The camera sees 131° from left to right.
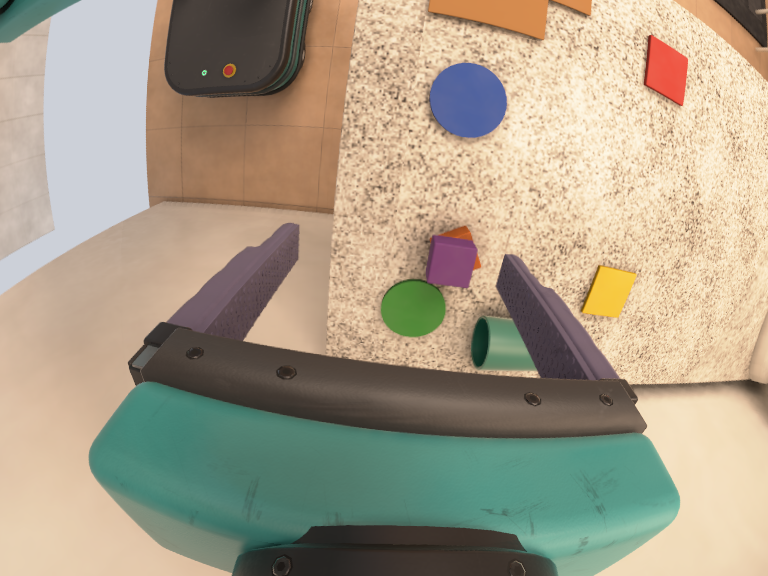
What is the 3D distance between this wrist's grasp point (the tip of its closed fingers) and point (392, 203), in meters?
0.210

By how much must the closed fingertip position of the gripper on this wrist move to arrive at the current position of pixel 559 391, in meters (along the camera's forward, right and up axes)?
(-0.131, 0.035, -0.047)

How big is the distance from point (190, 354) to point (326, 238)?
1.043 m

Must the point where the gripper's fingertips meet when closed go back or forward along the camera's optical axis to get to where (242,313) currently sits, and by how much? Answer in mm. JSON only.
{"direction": "back", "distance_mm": 79}

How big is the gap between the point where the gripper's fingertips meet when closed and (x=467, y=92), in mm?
247

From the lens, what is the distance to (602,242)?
0.406 m

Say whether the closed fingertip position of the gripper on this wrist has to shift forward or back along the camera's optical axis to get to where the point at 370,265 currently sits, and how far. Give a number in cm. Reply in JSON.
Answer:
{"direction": "forward", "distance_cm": 23.3}

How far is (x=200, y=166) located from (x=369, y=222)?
123.5 cm

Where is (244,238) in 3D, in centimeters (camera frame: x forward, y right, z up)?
(101.0, -44.9, 15.9)

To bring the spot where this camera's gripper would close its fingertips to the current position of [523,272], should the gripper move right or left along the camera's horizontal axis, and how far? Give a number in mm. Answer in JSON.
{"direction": "right", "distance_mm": 68}

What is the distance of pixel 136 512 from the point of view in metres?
0.043

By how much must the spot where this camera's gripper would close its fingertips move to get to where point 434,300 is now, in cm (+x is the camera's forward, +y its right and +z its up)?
(24.4, 5.8, -3.7)

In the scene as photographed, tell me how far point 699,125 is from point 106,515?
0.958m

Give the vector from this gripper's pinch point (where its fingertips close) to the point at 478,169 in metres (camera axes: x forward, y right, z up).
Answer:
(0.168, 0.103, 0.122)

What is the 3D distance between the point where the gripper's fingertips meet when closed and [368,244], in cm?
22.4

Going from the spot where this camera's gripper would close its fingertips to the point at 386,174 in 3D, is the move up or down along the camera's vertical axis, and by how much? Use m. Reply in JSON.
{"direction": "up", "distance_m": 0.114}

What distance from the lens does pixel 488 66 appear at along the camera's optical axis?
316 millimetres

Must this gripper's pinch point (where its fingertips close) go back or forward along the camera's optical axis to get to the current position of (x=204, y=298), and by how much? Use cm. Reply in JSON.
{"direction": "back", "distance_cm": 9.5}

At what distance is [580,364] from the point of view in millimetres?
106

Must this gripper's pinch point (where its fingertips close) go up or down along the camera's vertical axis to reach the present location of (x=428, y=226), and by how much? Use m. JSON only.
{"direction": "up", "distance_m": 0.056}
